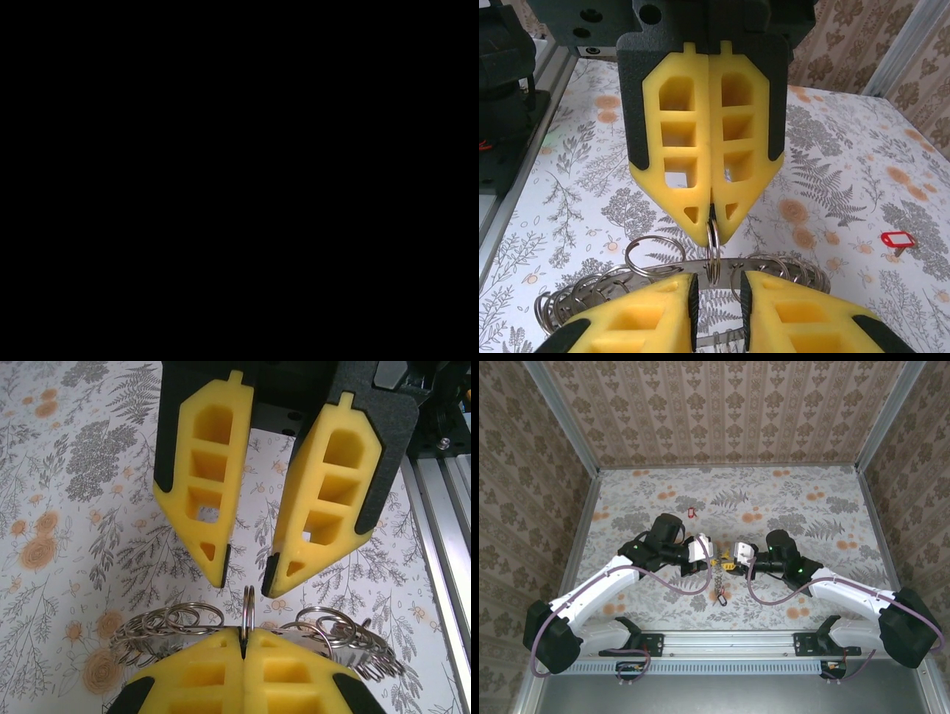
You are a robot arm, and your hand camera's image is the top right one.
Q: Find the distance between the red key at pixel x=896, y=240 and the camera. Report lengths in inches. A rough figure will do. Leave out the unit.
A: 15
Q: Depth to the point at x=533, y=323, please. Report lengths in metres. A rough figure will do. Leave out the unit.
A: 0.23
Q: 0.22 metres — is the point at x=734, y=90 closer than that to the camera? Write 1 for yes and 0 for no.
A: 1
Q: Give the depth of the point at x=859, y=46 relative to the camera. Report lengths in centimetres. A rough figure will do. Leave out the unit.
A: 69
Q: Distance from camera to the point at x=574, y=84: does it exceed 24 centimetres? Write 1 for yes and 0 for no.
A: 1
